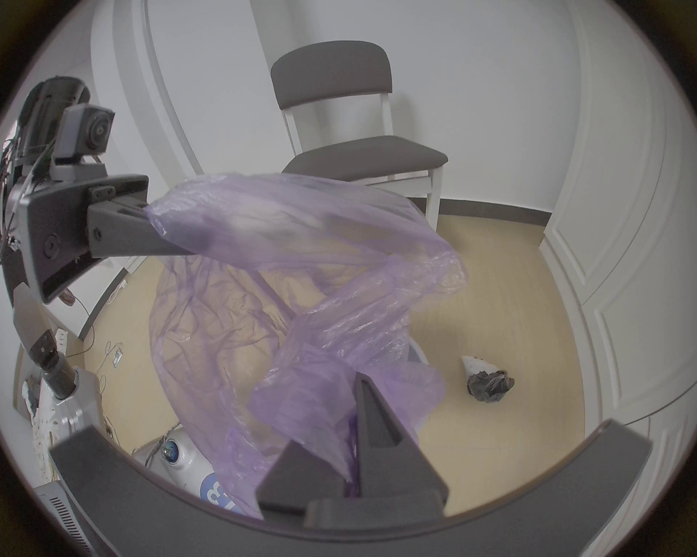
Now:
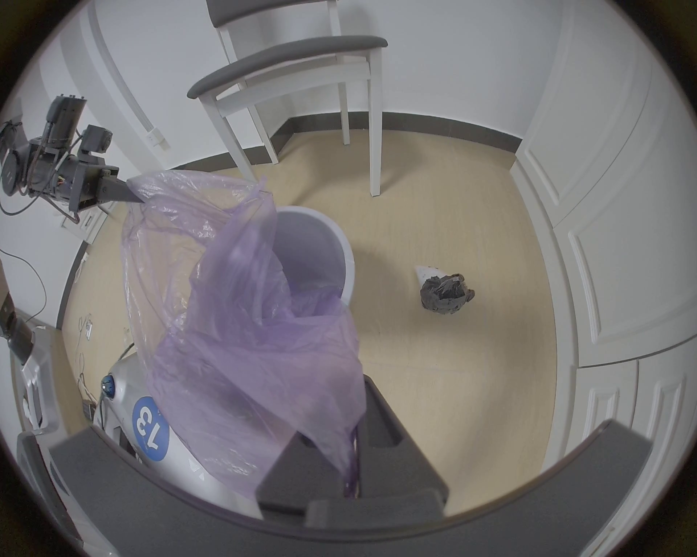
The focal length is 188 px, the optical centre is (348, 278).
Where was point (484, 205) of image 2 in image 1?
[519, 288]
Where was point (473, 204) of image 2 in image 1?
[509, 289]
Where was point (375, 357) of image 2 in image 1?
[426, 439]
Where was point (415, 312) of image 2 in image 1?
[461, 398]
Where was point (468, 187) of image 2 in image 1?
[503, 271]
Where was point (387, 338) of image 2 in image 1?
[436, 422]
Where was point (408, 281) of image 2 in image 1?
[456, 370]
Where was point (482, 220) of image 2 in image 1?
[518, 305]
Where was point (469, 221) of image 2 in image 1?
[506, 307]
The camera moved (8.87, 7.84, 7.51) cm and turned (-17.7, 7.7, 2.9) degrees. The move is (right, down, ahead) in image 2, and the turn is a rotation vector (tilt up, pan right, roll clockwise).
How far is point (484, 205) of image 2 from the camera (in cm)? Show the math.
Same point in image 1: (519, 288)
Lens distortion: too large to triangulate
Estimated depth ≈ 53.7 cm
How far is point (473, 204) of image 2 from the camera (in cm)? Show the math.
Same point in image 1: (509, 289)
Lens distortion: too large to triangulate
Estimated depth ≈ 54.1 cm
